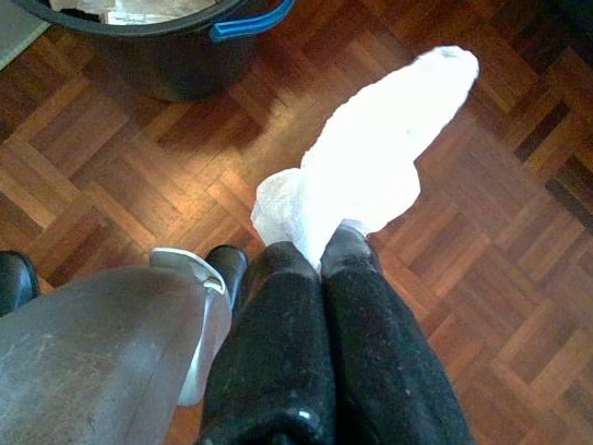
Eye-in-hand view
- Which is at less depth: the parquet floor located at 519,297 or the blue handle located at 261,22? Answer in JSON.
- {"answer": "blue handle"}
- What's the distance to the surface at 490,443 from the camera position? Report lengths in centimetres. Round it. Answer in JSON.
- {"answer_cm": 69}
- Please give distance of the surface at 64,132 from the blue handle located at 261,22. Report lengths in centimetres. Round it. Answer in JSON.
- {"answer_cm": 36}
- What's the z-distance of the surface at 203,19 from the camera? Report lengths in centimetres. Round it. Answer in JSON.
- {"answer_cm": 41}
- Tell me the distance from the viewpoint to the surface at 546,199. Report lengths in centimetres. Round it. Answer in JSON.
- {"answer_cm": 72}
